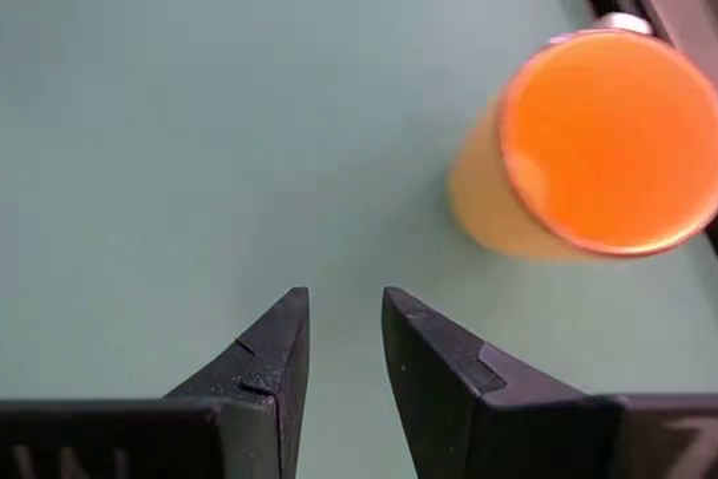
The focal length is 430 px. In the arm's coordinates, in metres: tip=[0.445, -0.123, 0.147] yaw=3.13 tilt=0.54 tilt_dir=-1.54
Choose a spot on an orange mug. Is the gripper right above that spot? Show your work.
Orange mug: at (595, 152)
Where the gripper would land: (338, 315)
Offset right in the picture ≈ 0.110 m
Offset up in the picture ≈ 0.068 m
Picture right, in the arm's axes = (cos(yaw), sin(yaw)) = (cos(3.13), sin(3.13)) = (-1.000, 0.012)
Picture up, in the arm's axes = (-sin(yaw), cos(yaw)) = (-0.012, -1.000)
Move = offset right × picture right + offset up × picture up = 0.110 × (-1.000, 0.012) + 0.068 × (-0.012, -1.000) = (-0.111, -0.067) m
Goal = tip + move = (0.445, -0.123) + (-0.111, -0.067) = (0.334, -0.190) m
Distance to move = √((-0.111)² + (-0.067)²) = 0.130 m
Lined up (within 0.02 m)? 0.130 ≥ 0.02, so no
